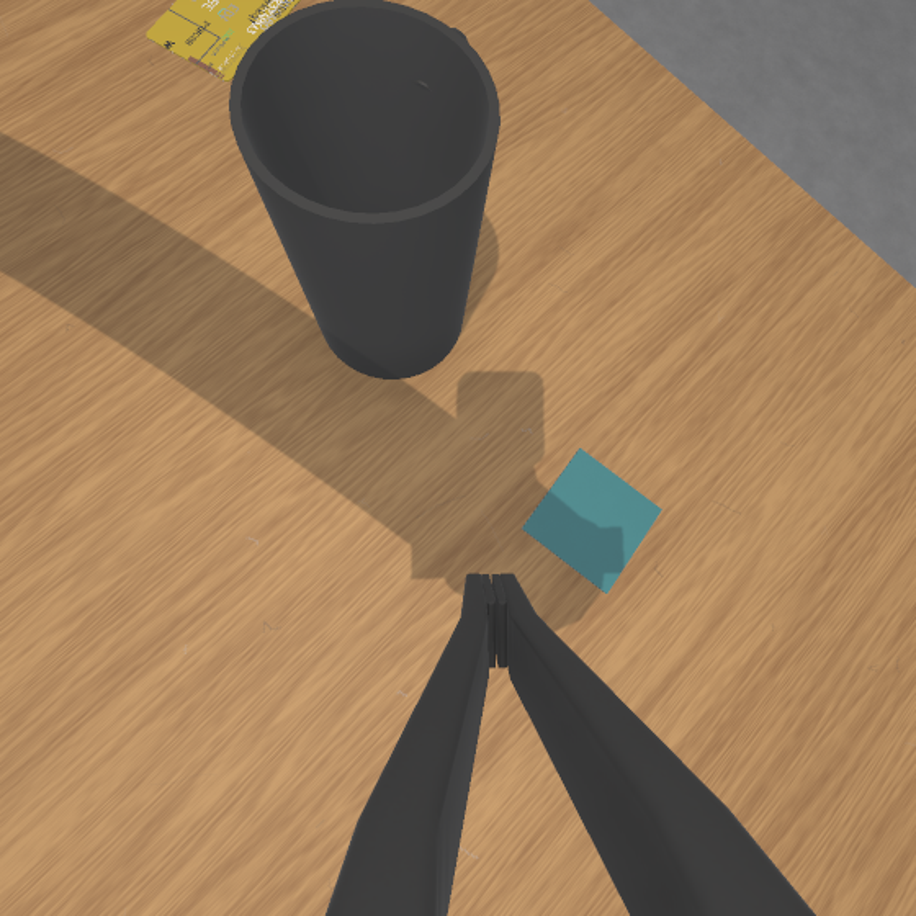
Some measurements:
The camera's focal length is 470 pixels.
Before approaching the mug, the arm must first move 4cm left and 15cm up.
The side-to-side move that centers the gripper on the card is 14cm left.
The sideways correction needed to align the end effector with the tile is 6cm right.
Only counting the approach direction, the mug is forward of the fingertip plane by 6cm.
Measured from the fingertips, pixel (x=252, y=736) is 14cm away.
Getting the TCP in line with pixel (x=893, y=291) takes 24cm right and 12cm up.
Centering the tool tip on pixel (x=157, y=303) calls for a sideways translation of 15cm left.
